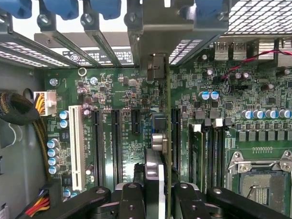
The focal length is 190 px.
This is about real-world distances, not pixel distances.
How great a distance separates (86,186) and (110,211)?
122 millimetres

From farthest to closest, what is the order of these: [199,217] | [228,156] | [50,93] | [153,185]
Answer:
[228,156] > [50,93] > [153,185] > [199,217]

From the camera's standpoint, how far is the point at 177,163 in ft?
0.655

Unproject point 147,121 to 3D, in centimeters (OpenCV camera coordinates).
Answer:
(0.1, 1.2, 19.9)

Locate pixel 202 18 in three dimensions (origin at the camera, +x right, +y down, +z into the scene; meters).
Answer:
(0.026, -0.042, 0.087)

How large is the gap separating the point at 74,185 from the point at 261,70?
0.746 ft

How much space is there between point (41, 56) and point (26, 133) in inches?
3.13

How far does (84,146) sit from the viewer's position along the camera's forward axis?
0.650 ft

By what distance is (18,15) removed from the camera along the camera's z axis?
8.1cm

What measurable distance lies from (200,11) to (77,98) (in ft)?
0.498

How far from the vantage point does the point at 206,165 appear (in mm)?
203

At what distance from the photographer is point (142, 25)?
0.293ft

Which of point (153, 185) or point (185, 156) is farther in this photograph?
point (185, 156)

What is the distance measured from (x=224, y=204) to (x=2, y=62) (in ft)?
0.582

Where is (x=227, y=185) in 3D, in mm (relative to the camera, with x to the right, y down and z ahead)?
(88, 82, 205)

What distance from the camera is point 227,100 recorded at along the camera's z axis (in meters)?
0.201

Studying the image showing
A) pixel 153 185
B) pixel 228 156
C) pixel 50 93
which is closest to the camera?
pixel 153 185

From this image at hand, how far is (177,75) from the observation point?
0.649ft

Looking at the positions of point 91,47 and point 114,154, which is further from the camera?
point 114,154

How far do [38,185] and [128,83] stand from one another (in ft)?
0.459

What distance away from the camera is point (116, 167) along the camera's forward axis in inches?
7.89

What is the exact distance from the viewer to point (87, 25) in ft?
0.289
